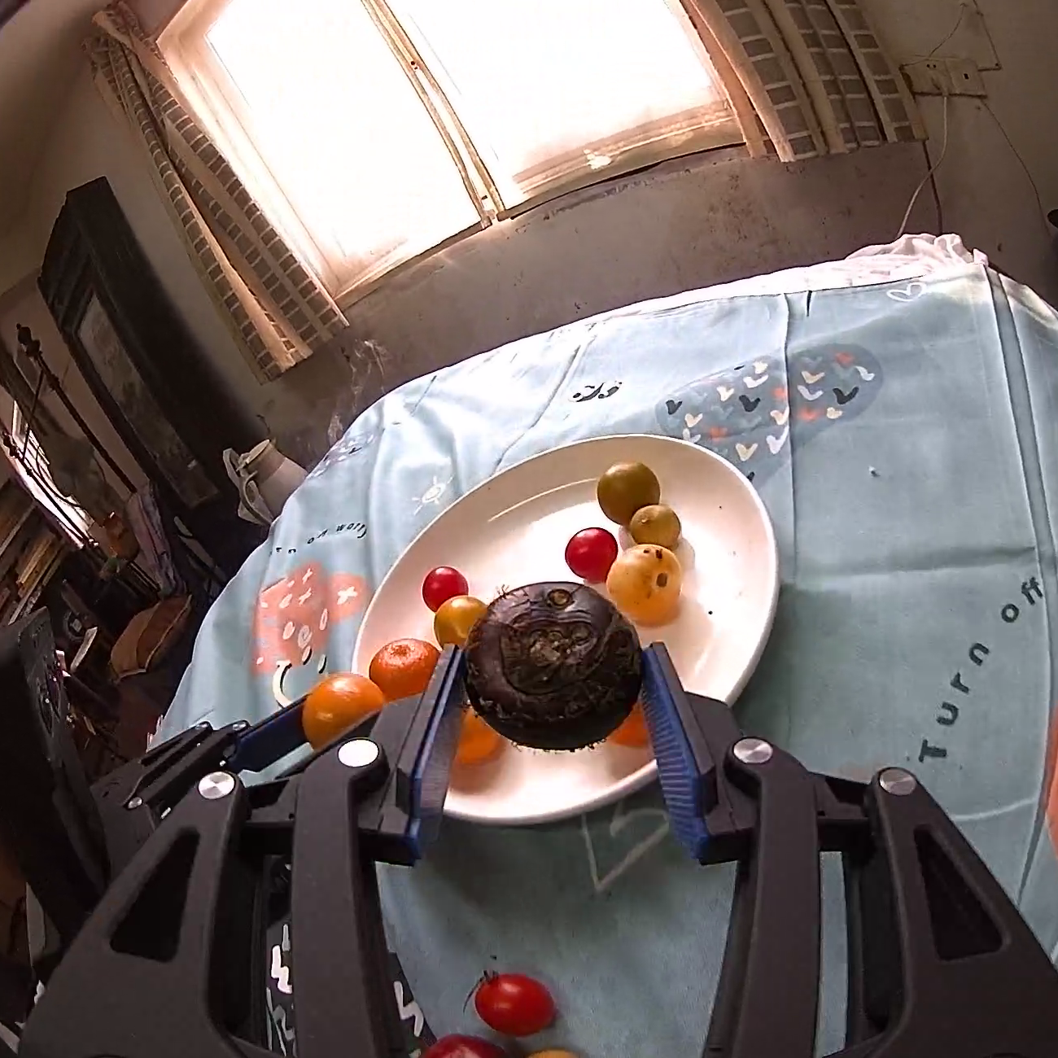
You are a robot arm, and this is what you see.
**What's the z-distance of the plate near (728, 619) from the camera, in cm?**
23.0

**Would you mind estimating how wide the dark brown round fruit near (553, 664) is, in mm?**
41

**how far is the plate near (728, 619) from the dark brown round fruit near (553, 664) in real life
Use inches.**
5.8

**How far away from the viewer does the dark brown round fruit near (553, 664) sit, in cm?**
11.0

